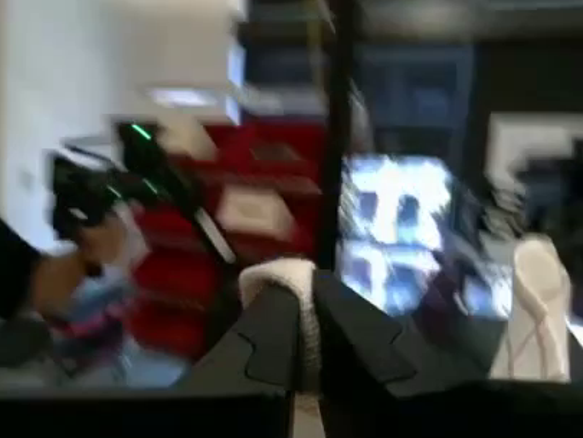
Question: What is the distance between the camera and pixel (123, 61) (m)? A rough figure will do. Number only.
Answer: 2.4

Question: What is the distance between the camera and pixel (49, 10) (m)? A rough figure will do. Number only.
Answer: 2.1

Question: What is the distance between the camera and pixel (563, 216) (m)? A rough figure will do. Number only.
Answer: 0.4

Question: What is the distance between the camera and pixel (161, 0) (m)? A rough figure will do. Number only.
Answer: 2.4

